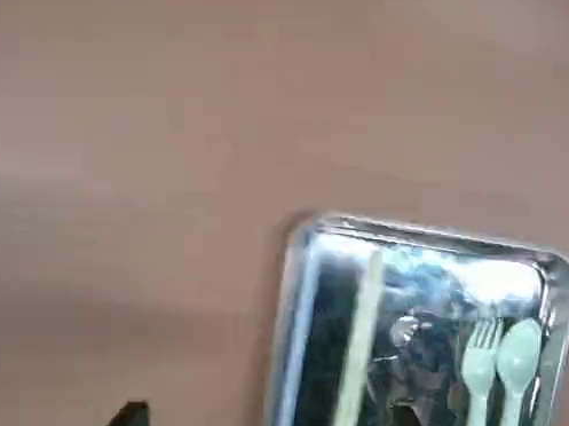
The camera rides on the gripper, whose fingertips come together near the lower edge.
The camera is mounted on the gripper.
**From where this photo was taken, how far away is the pale chopstick at pixel column 348, row 378 in meters?**
0.320

**fingertips to the small spoon at pixel column 518, row 363 under 0.13 m?**
Nope.

**What is the remaining forward travel for the fingers to reach the small pale fork at pixel column 477, row 371 in meters?**
0.171

**How far must I translate sideways so my jaws align with the small pale fork at pixel column 477, row 371 in meters? Positive means right.**
+0.140

